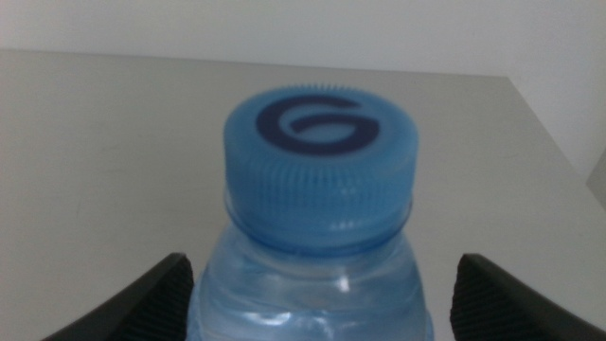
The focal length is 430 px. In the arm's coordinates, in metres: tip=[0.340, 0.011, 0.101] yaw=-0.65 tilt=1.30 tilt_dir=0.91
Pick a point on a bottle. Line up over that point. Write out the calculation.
Bottle: at (310, 278)
Going straight down, the gripper lands: below the image
Error right in the image: about 0.002 m
Error up in the image: about 0.087 m
Image right, in the arm's axes = (cos(yaw), sin(yaw)) = (cos(-0.65), sin(-0.65)) = (0.796, -0.605)
Image up, in the arm's axes = (-sin(yaw), cos(yaw)) = (0.605, 0.796)
Move = error right * image right + error up * image up = 0.002 * (0.796, -0.605) + 0.087 * (0.605, 0.796) = (0.054, 0.068) m
Goal = tip + move = (0.340, 0.011) + (0.054, 0.068) = (0.394, 0.079) m
Distance to move = sqrt(0.054^2 + 0.068^2) = 0.087 m
Lined up before moving (within 0.02 m)? 0.087 >= 0.02, so no
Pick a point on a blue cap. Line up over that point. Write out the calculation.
Blue cap: at (323, 141)
Going straight down, the gripper lands: below the image
Error right in the image: about 0.014 m
Error up in the image: about 0.225 m
Image right, in the arm's axes = (cos(yaw), sin(yaw)) = (cos(-0.65), sin(-0.65)) = (0.796, -0.605)
Image up, in the arm's axes = (-sin(yaw), cos(yaw)) = (0.605, 0.796)
Move = error right * image right + error up * image up = 0.014 * (0.796, -0.605) + 0.225 * (0.605, 0.796) = (0.147, 0.171) m
Goal = tip + move = (0.340, 0.011) + (0.147, 0.171) = (0.487, 0.182) m
Distance to move = sqrt(0.147^2 + 0.171^2) = 0.225 m
Lined up before moving (within 0.02 m)? 0.225 >= 0.02, so no
